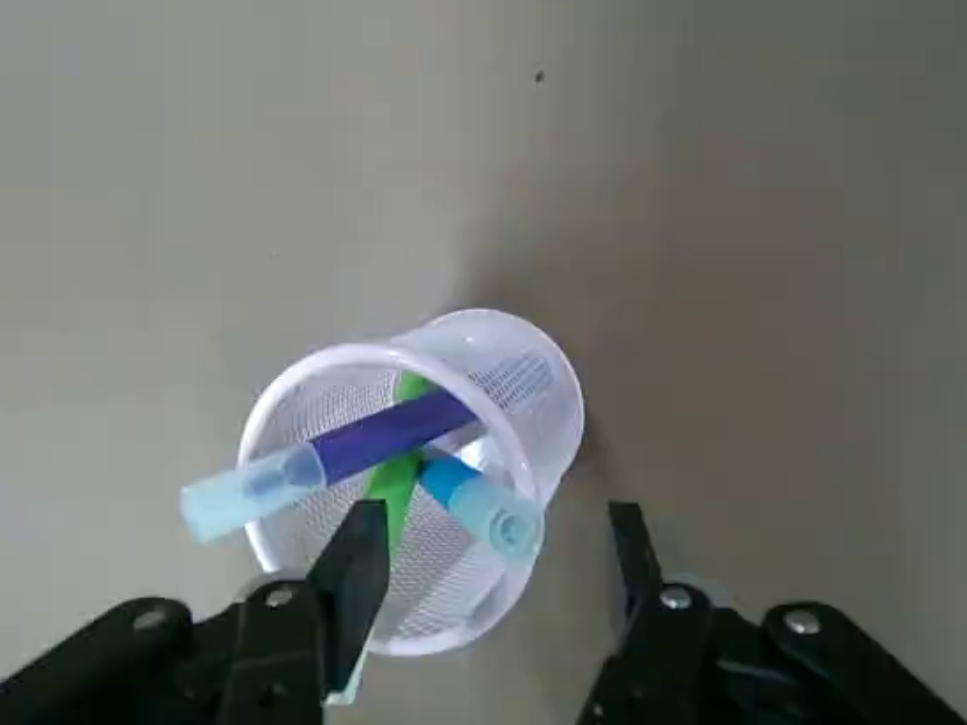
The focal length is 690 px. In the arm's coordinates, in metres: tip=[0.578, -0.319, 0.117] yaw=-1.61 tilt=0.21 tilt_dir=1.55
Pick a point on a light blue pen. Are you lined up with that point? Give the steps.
Light blue pen: pixel (479, 506)
Where the gripper would land: (524, 493)
Gap right in the picture ≈ -0.012 m
Gap up in the picture ≈ -0.004 m
Picture right, in the arm's axes = (cos(yaw), sin(yaw)) = (cos(-1.61), sin(-1.61)) = (-0.039, -0.999)
Picture up, in the arm's axes = (-sin(yaw), cos(yaw)) = (0.999, -0.039)
Move = gap right · picture right + gap up · picture up = -0.012 · (-0.039, -0.999) + (-0.004) · (0.999, -0.039) = (-0.004, 0.012) m
Goal = tip + move = (0.578, -0.319) + (-0.004, 0.012) = (0.574, -0.307) m
Length of the move = √((-0.004)² + 0.012²) = 0.013 m
Lined up (within 0.02 m)? 0.013 < 0.02, so yes
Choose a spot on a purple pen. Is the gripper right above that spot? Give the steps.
Purple pen: pixel (349, 450)
Where the gripper would land: (524, 493)
Gap right in the picture ≈ -0.057 m
Gap up in the picture ≈ 0.004 m
Picture right, in the arm's axes = (cos(yaw), sin(yaw)) = (cos(-1.61), sin(-1.61)) = (-0.039, -0.999)
Picture up, in the arm's axes = (-sin(yaw), cos(yaw)) = (0.999, -0.039)
Move = gap right · picture right + gap up · picture up = -0.057 · (-0.039, -0.999) + 0.004 · (0.999, -0.039) = (0.006, 0.057) m
Goal = tip + move = (0.578, -0.319) + (0.006, 0.057) = (0.584, -0.262) m
Length of the move = √(0.006² + 0.057²) = 0.057 m
Lined up (within 0.02 m)? 0.057 ≥ 0.02, so no
